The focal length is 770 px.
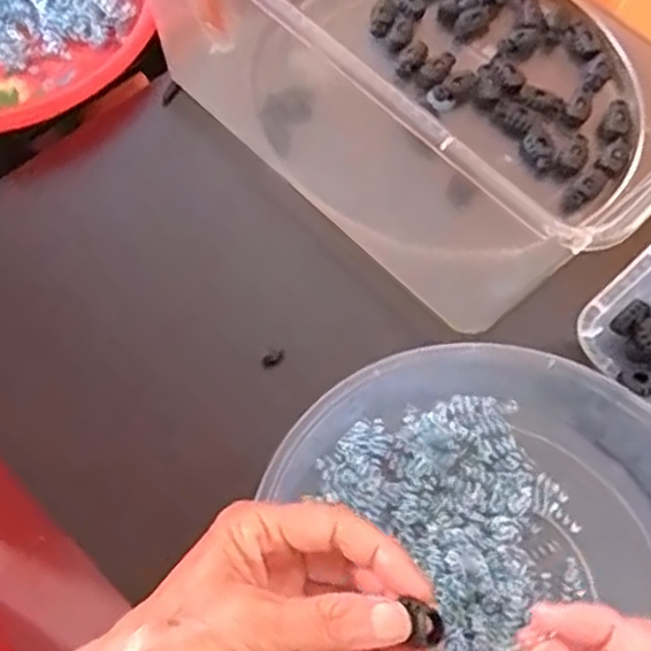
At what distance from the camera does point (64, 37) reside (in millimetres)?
496

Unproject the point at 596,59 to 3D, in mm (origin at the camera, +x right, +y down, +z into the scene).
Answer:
(179, -176, 551)

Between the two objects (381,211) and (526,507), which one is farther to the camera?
(381,211)

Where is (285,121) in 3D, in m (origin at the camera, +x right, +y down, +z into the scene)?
(-0.026, -0.127, 0.493)

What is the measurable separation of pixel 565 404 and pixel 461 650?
5.93 inches

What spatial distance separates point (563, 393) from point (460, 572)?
0.120 m

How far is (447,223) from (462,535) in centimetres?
19.9

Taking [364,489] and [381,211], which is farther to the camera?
[381,211]

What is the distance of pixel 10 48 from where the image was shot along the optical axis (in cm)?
48.7

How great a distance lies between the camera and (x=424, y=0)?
56.2cm

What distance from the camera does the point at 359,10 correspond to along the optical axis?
54.4cm

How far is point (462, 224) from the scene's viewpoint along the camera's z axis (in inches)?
19.16

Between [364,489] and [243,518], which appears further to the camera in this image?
[364,489]

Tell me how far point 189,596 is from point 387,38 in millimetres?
405

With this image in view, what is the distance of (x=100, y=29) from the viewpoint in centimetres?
50.3

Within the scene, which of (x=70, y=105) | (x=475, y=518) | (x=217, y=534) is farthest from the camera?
(x=70, y=105)

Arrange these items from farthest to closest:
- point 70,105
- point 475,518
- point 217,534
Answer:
1. point 70,105
2. point 475,518
3. point 217,534

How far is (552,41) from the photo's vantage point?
0.555 meters

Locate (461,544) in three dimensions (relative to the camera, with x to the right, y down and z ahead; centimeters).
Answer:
(6.6, 10.8, 37.5)

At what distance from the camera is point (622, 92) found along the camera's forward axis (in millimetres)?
540

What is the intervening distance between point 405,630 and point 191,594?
76 millimetres

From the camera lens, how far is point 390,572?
0.276m

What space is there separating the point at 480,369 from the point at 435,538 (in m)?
0.091
